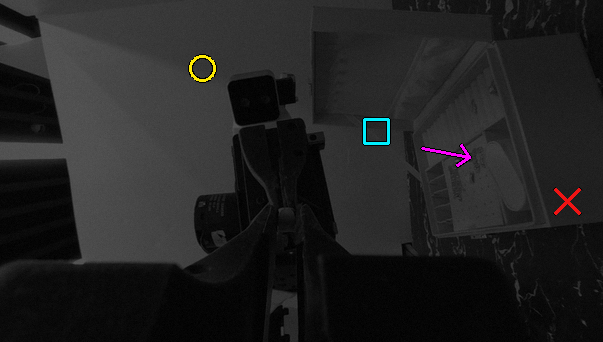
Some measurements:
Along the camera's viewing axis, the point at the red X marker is 0.246 meters out.
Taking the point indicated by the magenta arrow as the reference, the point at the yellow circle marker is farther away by 0.487 meters.
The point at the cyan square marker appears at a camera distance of 0.855 meters.
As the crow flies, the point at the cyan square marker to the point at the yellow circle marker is 0.509 meters.
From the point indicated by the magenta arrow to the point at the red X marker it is 0.118 meters.
